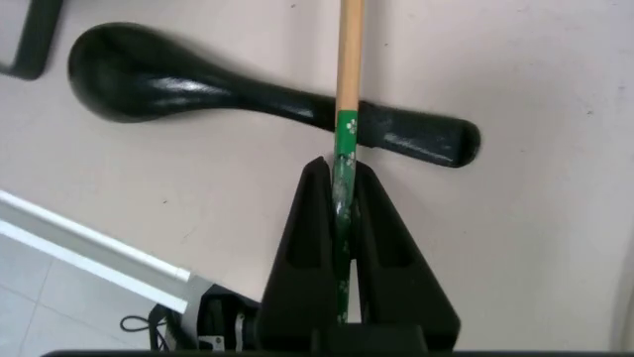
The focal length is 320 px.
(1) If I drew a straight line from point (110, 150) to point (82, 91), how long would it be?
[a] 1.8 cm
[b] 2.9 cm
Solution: b
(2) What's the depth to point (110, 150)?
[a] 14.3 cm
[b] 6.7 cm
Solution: a
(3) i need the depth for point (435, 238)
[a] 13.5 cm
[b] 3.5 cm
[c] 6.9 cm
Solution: a
